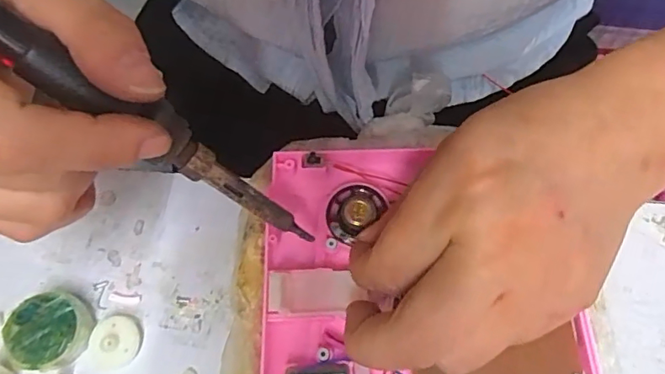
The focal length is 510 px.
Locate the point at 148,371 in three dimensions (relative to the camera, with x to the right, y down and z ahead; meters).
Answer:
(-0.084, 0.083, 0.252)

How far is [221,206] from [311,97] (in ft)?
0.29

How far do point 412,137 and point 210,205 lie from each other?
113mm

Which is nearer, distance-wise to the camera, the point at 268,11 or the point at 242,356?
the point at 242,356

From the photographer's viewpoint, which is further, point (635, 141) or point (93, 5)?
point (635, 141)

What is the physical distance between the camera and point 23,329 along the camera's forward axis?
0.24m

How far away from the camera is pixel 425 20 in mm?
241

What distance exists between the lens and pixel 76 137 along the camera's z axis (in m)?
0.15

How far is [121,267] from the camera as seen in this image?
270mm

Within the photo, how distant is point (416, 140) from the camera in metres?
0.25

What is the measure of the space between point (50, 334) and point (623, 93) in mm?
262

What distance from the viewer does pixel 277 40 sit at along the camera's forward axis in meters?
0.27

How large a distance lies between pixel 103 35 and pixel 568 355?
208 mm

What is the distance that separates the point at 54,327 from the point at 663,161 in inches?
10.44

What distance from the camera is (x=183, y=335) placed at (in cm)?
25.7

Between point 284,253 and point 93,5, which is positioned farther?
point 284,253

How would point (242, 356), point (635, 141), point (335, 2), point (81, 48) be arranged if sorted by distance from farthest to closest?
point (335, 2)
point (242, 356)
point (635, 141)
point (81, 48)

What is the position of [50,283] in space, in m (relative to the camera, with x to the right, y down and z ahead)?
(-0.139, 0.046, 0.270)

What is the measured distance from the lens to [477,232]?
0.16 metres

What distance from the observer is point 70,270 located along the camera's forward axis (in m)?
0.27

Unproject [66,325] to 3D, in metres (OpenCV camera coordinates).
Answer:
(-0.118, 0.060, 0.245)

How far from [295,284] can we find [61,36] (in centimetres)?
12.7

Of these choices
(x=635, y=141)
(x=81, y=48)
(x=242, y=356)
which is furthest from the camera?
(x=242, y=356)
